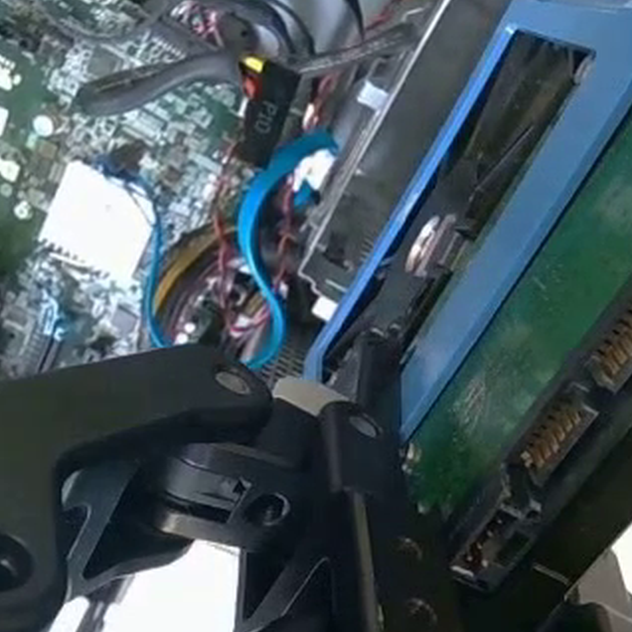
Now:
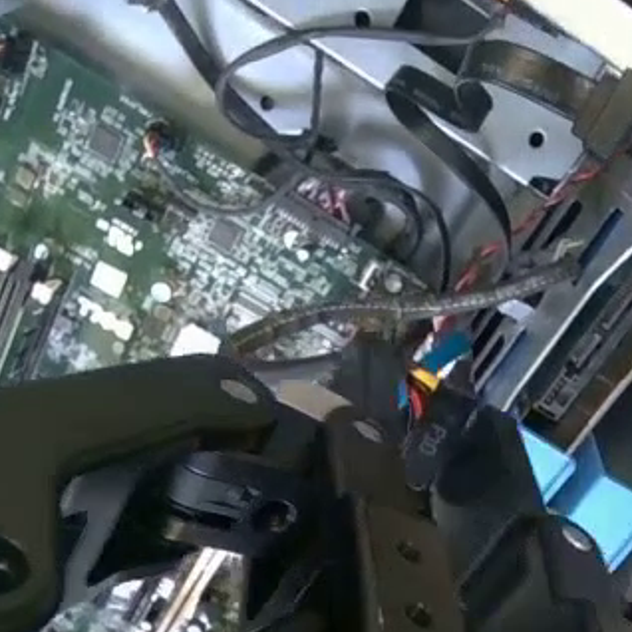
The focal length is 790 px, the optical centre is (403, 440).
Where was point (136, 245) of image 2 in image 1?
[14, 78]
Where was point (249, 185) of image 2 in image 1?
[122, 12]
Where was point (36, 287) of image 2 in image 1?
out of view
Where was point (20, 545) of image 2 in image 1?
on the gripper
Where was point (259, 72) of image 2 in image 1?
out of view
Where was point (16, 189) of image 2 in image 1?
out of view
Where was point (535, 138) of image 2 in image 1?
out of view
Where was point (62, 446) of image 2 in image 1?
on the gripper
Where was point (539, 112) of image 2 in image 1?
out of view
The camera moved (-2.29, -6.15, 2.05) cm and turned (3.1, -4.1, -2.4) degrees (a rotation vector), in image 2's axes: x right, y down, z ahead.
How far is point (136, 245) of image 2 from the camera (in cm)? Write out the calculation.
Match in image 1: (14, 78)
Lens distortion: small
Without the rotation = (14, 78) rotated by (-3.1, 4.1, 2.4) degrees = (103, 125)
Parallax in y = 125 - 245 = -120 px
Pixels from centre = 125 - 440 = -315 px
Depth = (focal length * move down - pixels from centre * move ahead) / parallax = (790 * (-6.15) - (-315) * 2.05) / (-120) = (-4858.5 - (-645.75)) / (-120) = -4212.75 / (-120) = 35.1 cm
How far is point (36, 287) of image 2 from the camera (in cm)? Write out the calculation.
Match in image 1: out of view, so can't triangulate
Estimated depth ~ 33.4 cm
